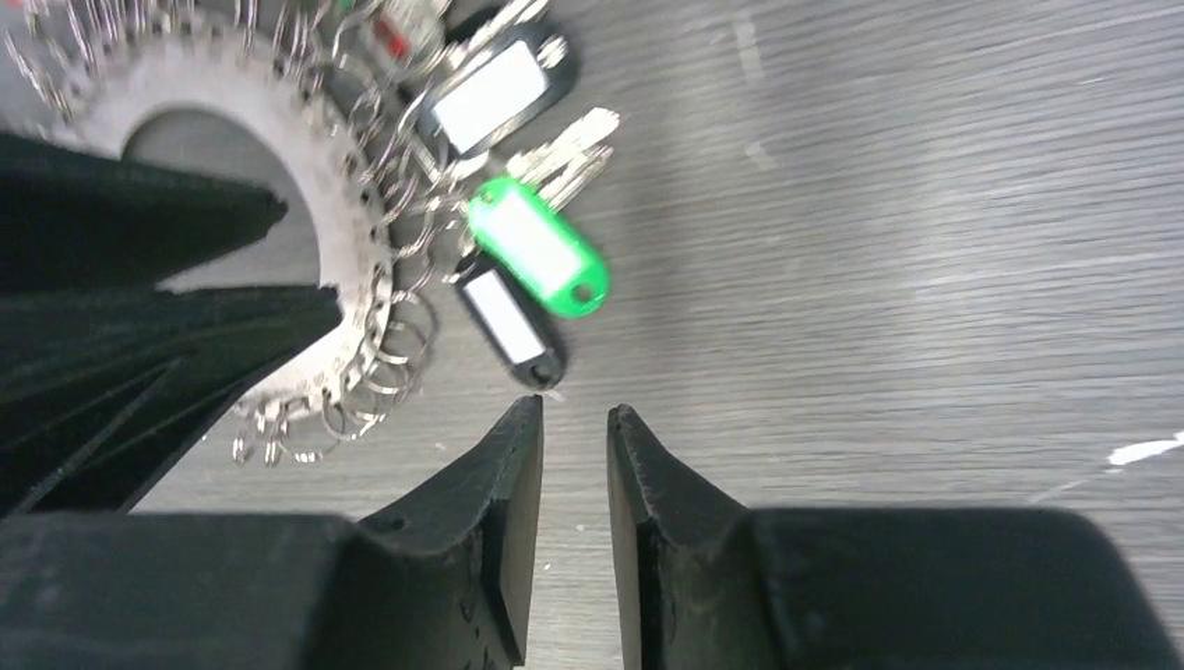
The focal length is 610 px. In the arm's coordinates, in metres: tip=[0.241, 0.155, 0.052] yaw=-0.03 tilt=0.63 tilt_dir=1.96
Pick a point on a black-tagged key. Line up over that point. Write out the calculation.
Black-tagged key: at (515, 324)
Spot straight below the gripper: (612, 362)
Gap right in the image ≈ -0.028 m
Gap up in the image ≈ 0.012 m
Image right, in the arm's axes = (cos(yaw), sin(yaw)) = (cos(-0.03), sin(-0.03)) = (1.000, -0.030)
Image up, in the arm's axes = (-sin(yaw), cos(yaw)) = (0.030, 1.000)
Move = gap right × image right + gap up × image up = -0.028 × (1.000, -0.030) + 0.012 × (0.030, 1.000) = (-0.028, 0.013) m
New position = tip + move = (0.241, 0.155) + (-0.028, 0.013) = (0.213, 0.168) m
Length of the move = √((-0.028)² + 0.013²) = 0.031 m
Lined up before moving (within 0.02 m)? 0.031 ≥ 0.02, so no
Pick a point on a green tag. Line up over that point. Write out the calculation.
Green tag: at (524, 233)
Spot straight below the gripper: (612, 362)
Gap right in the image ≈ -0.024 m
Gap up in the image ≈ 0.039 m
Image right, in the arm's axes = (cos(yaw), sin(yaw)) = (cos(-0.03), sin(-0.03)) = (1.000, -0.030)
Image up, in the arm's axes = (-sin(yaw), cos(yaw)) = (0.030, 1.000)
Move = gap right × image right + gap up × image up = -0.024 × (1.000, -0.030) + 0.039 × (0.030, 1.000) = (-0.023, 0.040) m
New position = tip + move = (0.241, 0.155) + (-0.023, 0.040) = (0.218, 0.195) m
Length of the move = √((-0.023)² + 0.040²) = 0.046 m
Lined up before moving (within 0.02 m)? 0.046 ≥ 0.02, so no
